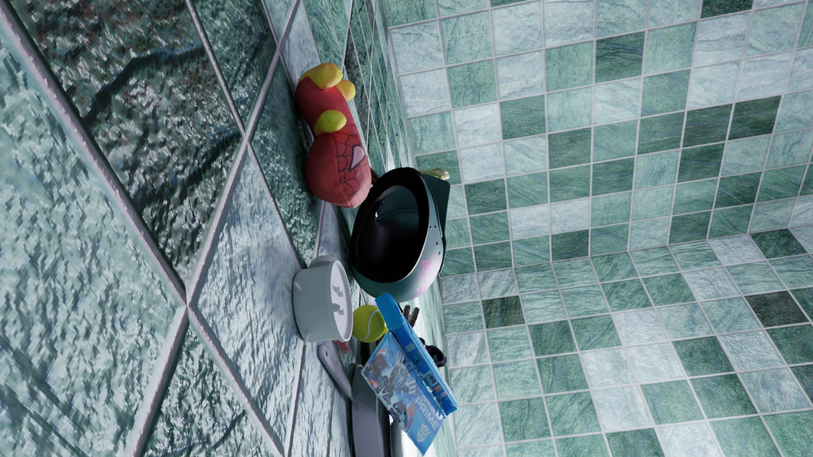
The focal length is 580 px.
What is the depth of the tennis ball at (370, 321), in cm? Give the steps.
Edges: (369, 304), (369, 343)
True span parallel to the image plane ≈ 6.7 cm
Apparent span = 343 − 304 = 39 px
Depth = focal length × true span / apparent span = 580 × 6.7 / 39 = 99.6 cm
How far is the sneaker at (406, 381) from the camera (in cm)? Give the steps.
Edges: (373, 352), (443, 419)
True span parallel to the image plane ≈ 19.4 cm
Apparent span = √((443 − 373)² + (419 − 352)²) = 97 px
Depth = focal length × true span / apparent span = 580 × 19.4 / 97 = 116.0 cm
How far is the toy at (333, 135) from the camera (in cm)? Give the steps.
Edges: (316, 65), (344, 207)
True span parallel to the image plane ≈ 22.2 cm
Apparent span = √((344 − 316)² + (207 − 65)²) = 145 px
Depth = focal length × true span / apparent span = 580 × 22.2 / 145 = 88.8 cm
